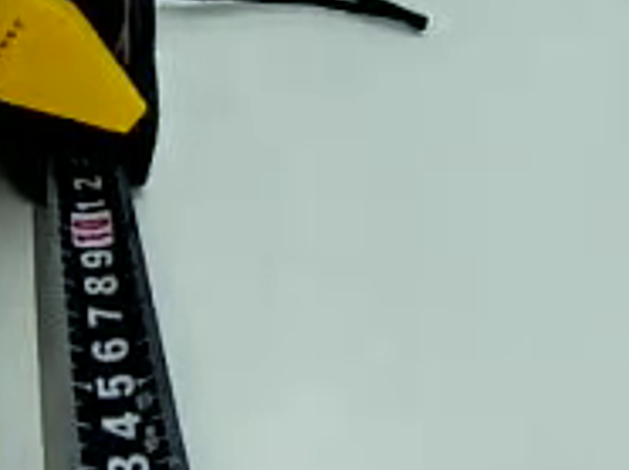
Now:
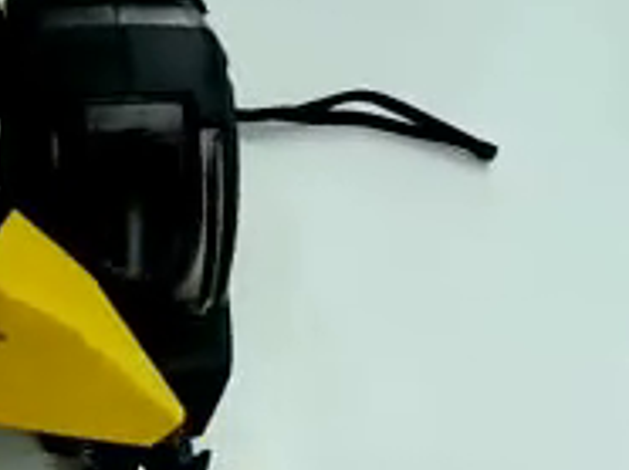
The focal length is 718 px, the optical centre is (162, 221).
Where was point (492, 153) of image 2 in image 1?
[424, 23]
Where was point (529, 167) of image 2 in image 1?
[463, 39]
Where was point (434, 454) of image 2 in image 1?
[331, 224]
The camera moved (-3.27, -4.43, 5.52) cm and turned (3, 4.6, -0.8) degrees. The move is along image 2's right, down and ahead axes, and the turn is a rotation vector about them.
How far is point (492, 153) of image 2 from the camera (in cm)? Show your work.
In image 1: (424, 23)
Lens distortion: too large to triangulate
Estimated depth ≈ 25.9 cm
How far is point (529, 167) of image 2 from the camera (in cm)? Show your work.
In image 1: (463, 39)
Lens distortion: too large to triangulate
Estimated depth ≈ 26.4 cm
